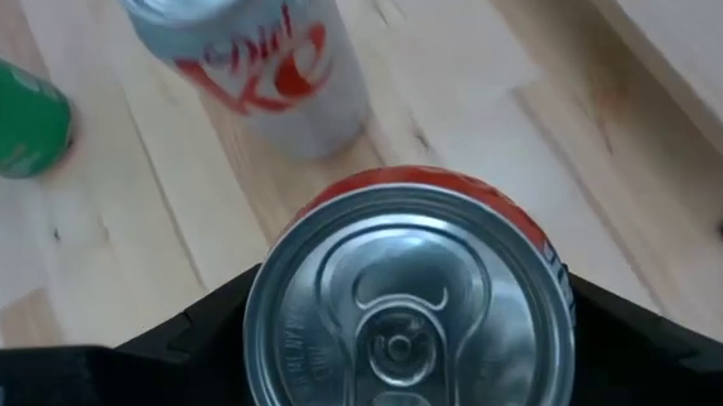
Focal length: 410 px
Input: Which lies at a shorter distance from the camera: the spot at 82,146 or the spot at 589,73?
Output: The spot at 589,73
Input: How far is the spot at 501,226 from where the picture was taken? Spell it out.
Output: Seven centimetres
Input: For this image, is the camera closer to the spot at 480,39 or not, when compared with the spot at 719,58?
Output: No
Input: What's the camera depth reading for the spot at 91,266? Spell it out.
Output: Twenty-five centimetres
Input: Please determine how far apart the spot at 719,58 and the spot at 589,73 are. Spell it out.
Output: Six centimetres
